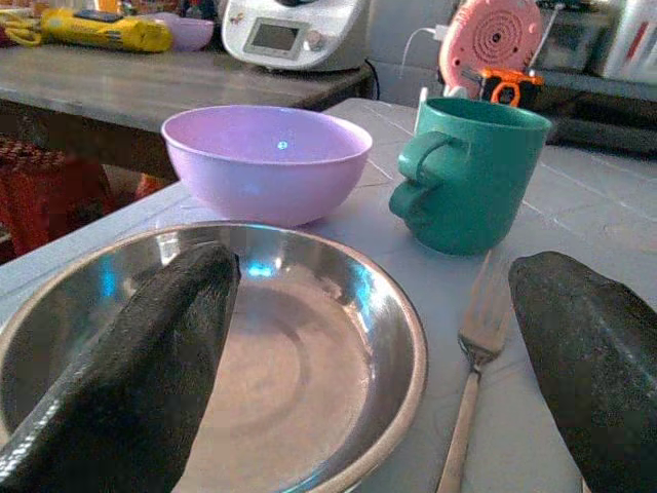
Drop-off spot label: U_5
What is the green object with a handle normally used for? It is normally used for holding drinks.
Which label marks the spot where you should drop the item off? U_5
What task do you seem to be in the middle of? I seem to be handling or arranging dishes and cutlery on a table, though the exact goal isn't clear.
Which is nearer to the camera, would you say: point (321, 423) or point (453, 47)? point (321, 423)
In three-dimensional space, how far apart are point (321, 423) and the fork located at (474, 344) (mm)? No need to be exact. Leave out the unit. 92
Okay, point (566, 287) versus the fork located at (474, 344): which one's closer to the camera? point (566, 287)
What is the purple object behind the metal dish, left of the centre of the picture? It is a light purple bowl.
What is the depth value of point (180, 153) (mm)? No need to be exact. Leave out the unit. 249
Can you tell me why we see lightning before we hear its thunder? Light travels much faster than sound, so the flash reaches us first.
